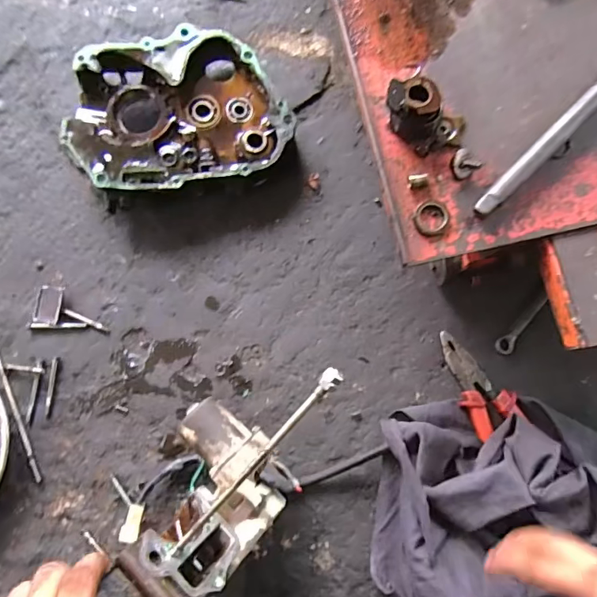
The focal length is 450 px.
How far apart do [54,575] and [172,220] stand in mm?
358

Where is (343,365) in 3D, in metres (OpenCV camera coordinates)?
(0.050, 0.074, 0.497)

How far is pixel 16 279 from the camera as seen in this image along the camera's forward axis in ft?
1.75

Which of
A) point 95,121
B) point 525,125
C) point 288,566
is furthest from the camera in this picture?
point 95,121

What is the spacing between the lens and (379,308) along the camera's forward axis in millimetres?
506

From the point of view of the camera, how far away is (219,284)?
51.7 centimetres

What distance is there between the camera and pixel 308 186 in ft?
1.74

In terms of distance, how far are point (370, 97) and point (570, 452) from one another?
38.9 centimetres

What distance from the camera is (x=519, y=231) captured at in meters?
0.34

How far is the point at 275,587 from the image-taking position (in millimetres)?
465

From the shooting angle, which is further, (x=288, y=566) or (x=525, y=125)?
(x=288, y=566)

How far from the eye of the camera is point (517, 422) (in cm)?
43.6

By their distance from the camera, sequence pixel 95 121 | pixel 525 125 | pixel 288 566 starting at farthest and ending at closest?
1. pixel 95 121
2. pixel 288 566
3. pixel 525 125

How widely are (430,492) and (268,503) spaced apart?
0.490 feet

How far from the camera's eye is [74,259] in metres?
0.53

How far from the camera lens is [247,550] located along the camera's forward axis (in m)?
0.37

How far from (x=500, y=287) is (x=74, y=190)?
0.51 meters

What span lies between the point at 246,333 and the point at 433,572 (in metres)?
0.29

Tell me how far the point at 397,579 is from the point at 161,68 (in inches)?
23.53

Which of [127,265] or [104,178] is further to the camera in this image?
[127,265]

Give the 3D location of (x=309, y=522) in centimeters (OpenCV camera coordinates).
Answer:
(1.2, 23.7, 47.3)

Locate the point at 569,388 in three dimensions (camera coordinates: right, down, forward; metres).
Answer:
(0.294, 0.097, 0.486)

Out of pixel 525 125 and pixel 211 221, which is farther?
pixel 211 221
